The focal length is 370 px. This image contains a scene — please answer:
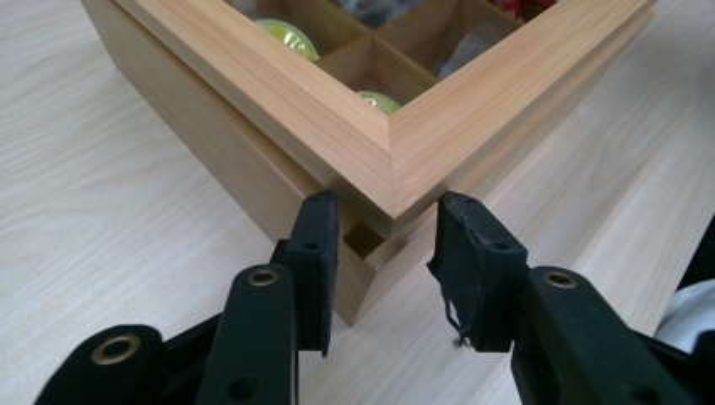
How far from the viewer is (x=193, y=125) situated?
17.7 cm

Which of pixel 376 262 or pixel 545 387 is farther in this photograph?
pixel 376 262

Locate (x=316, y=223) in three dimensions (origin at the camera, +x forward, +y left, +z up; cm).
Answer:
(8.3, 0.9, -0.5)

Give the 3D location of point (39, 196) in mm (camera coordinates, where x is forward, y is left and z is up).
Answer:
(187, 164, 3)

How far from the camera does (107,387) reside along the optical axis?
5.0 cm

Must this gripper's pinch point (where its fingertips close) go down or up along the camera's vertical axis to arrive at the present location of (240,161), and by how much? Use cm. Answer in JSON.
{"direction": "up", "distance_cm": 2.4}

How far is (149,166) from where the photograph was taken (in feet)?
0.67

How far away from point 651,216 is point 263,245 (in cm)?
23.0

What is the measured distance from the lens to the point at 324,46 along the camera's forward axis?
190 mm

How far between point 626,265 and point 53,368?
281mm

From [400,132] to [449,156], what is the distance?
14mm

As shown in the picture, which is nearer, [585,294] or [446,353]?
[585,294]

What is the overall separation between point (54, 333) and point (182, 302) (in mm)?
52

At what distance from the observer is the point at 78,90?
0.745 ft

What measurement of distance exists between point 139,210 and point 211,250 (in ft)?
0.15

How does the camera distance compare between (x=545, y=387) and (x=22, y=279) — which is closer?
(x=545, y=387)

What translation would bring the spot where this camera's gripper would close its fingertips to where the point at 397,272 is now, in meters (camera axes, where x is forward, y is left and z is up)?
(0.033, -0.006, -0.020)

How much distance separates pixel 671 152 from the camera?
0.828 feet

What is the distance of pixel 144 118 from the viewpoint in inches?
8.68

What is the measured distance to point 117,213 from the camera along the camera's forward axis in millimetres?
187

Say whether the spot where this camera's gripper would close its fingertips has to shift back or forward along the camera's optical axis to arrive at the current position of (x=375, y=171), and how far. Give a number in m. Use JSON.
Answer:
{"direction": "back", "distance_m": 0.023}

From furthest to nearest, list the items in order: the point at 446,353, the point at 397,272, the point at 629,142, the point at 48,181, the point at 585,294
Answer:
the point at 629,142 > the point at 48,181 > the point at 446,353 > the point at 397,272 > the point at 585,294

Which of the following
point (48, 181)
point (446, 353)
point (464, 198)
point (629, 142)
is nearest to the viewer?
point (464, 198)

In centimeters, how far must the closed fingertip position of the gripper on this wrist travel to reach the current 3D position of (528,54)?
7.7

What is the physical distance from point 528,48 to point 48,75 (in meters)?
0.28

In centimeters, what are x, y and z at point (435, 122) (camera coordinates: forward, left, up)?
(9.9, -2.1, 2.2)

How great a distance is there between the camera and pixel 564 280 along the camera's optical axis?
7.0cm
